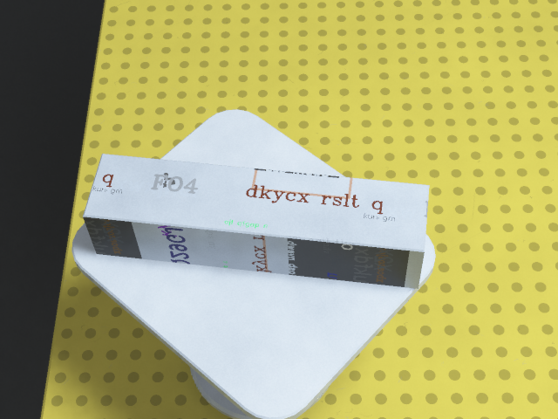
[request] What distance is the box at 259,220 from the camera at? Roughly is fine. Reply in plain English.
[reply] The box at 259,220 lies at roughly 49 cm from the camera.
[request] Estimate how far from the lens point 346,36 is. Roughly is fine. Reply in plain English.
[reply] Measured from the camera, point 346,36 is 80 cm away.
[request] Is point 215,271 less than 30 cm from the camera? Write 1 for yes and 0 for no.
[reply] 0
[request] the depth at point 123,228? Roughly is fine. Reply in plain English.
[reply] Point 123,228 lies at roughly 50 cm from the camera.
